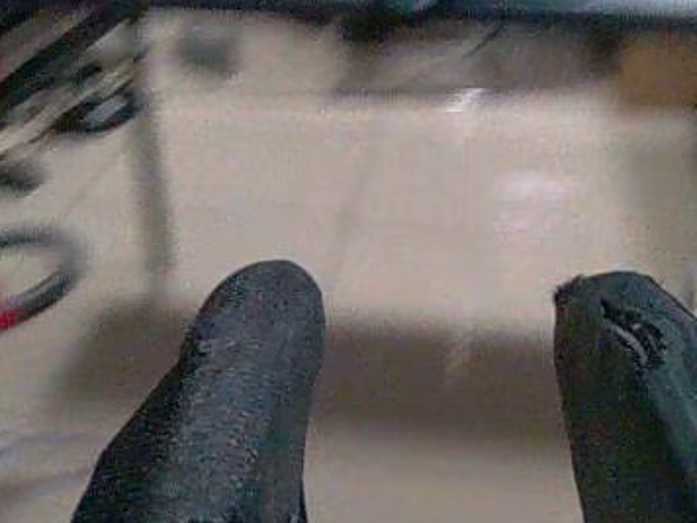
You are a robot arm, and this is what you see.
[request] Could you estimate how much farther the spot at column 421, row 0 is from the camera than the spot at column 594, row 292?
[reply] 29.9 centimetres
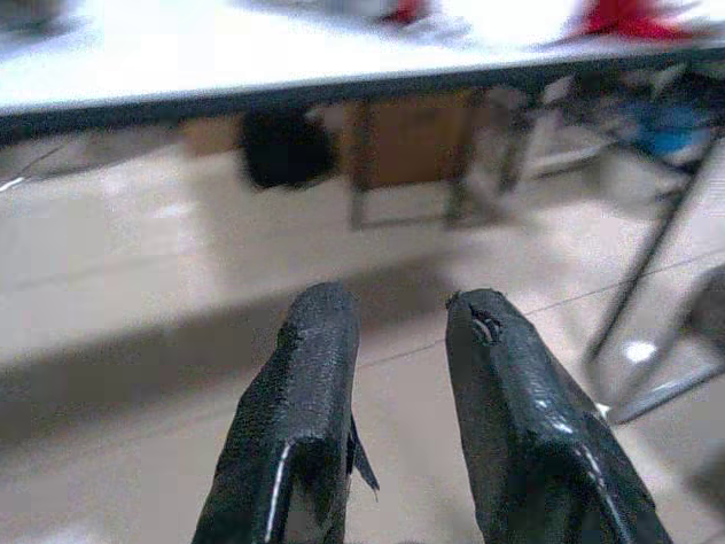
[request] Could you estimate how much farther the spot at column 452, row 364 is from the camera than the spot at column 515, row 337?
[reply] 2.1 centimetres
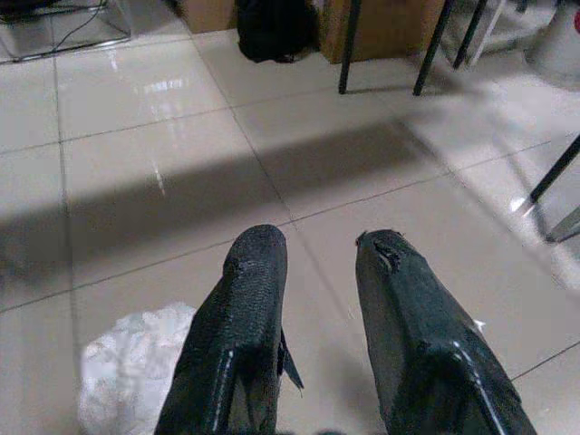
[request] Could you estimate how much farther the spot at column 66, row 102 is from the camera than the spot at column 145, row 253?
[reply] 29.5 centimetres
